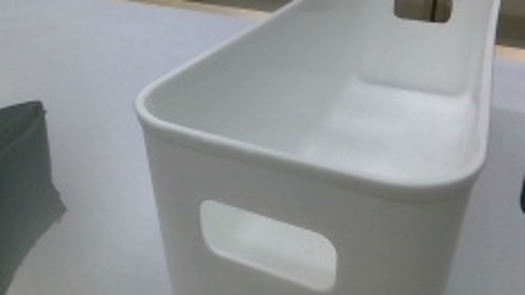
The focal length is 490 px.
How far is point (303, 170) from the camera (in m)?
0.118
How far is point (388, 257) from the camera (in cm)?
12.0
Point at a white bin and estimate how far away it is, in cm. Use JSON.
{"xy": [316, 127], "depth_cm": 31.8}
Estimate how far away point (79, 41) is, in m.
0.490
